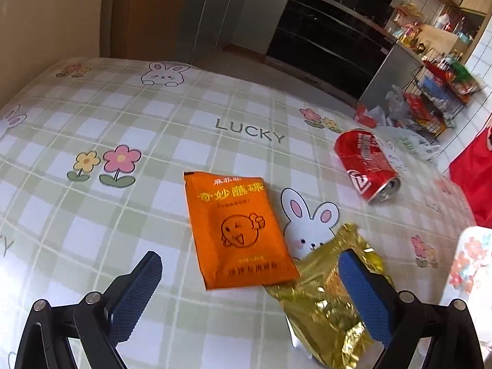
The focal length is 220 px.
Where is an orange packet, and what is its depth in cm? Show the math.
Location: (239, 240)
Edges: (193, 235), (276, 219)
Apparent size = √((276 - 193)² + (235 - 219)²) = 85 px
Actual size ≈ 7.2 cm
Distance from the camera = focal length × actual size / apparent size = 220 × 7.2 / 85 = 18.6 cm
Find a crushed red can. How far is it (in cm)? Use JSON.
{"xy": [370, 171], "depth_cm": 24.7}
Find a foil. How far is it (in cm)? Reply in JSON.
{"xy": [318, 308], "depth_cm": 15.0}
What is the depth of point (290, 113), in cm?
34.3
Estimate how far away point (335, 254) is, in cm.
18.4
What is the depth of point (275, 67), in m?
1.718
